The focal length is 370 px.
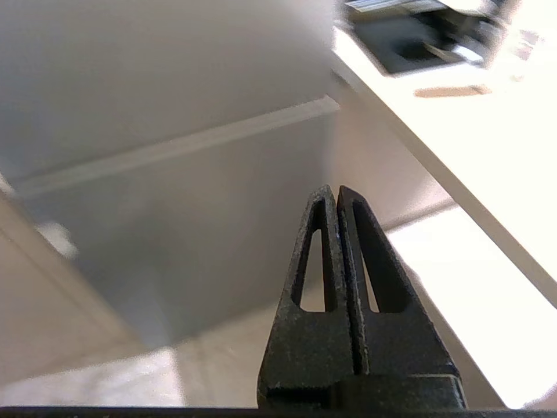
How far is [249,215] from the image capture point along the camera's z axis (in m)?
0.933

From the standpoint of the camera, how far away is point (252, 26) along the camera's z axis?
1.970 feet

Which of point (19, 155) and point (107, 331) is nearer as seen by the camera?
point (19, 155)

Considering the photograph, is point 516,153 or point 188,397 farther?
point 188,397

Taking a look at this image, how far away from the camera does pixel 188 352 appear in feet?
4.092

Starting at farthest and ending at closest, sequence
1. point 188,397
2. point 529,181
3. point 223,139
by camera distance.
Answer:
point 188,397 → point 223,139 → point 529,181

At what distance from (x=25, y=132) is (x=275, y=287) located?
0.824 metres

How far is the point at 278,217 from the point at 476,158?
0.533 m

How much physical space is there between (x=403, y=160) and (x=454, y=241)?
46.3 cm

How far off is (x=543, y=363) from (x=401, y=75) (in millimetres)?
1053

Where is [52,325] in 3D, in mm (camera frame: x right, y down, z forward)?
(-637, 331, 1103)

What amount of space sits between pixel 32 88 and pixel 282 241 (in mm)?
684

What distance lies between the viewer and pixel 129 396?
1.193 metres

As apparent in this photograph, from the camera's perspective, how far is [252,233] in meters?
0.995

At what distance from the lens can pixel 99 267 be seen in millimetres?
868

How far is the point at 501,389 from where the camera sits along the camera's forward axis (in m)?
1.097

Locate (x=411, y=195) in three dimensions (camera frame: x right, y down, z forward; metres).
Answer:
(0.489, -0.052, 1.353)

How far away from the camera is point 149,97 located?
0.625 metres

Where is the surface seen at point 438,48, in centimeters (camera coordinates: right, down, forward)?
(32.8, -32.9, 74.3)

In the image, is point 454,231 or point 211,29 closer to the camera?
point 211,29

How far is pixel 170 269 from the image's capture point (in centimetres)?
96.8

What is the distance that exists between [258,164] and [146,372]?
834mm

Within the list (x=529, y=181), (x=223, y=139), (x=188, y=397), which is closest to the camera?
(x=529, y=181)
